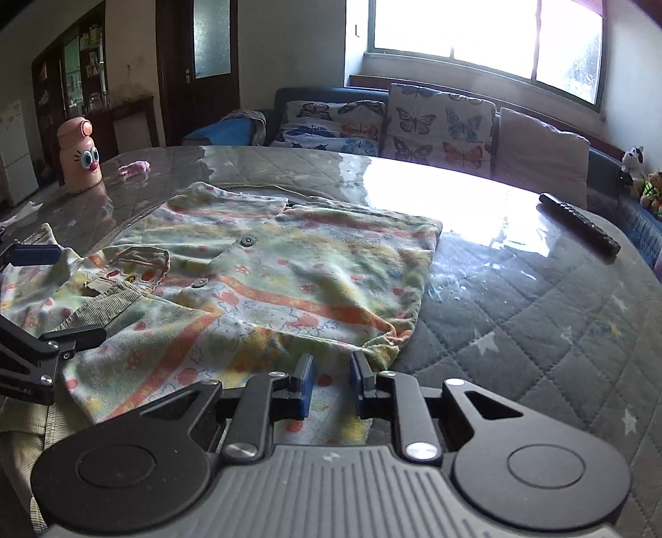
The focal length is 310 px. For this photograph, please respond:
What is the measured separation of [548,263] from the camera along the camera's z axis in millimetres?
275

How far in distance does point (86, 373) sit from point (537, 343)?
0.31 m

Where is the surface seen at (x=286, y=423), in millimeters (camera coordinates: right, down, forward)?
(-23, 68, 143)

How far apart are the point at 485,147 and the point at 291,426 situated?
1689 millimetres

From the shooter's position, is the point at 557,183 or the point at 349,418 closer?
the point at 349,418

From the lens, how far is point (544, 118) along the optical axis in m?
1.53

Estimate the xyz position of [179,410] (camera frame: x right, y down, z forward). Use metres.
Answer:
(-0.043, 0.035, 0.075)

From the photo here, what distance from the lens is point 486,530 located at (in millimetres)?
33

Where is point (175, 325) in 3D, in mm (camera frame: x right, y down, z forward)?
(-98, 24, 175)

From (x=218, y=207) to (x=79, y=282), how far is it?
0.620 feet

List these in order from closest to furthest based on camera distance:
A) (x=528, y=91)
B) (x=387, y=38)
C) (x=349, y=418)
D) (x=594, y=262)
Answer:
(x=349, y=418), (x=594, y=262), (x=528, y=91), (x=387, y=38)

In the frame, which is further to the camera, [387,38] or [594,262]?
[387,38]

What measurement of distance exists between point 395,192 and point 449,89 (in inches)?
77.89

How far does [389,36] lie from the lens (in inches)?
72.56

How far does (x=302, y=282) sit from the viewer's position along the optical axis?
23.7 cm

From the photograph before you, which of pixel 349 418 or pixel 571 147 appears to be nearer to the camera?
pixel 349 418

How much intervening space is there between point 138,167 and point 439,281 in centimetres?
54.8

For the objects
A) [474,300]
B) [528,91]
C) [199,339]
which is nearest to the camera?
[199,339]

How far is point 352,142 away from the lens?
150.3cm

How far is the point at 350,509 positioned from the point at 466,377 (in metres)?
0.16

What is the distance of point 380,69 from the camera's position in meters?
1.93

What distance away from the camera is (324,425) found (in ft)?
0.47

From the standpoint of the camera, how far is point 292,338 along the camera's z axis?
0.18 meters
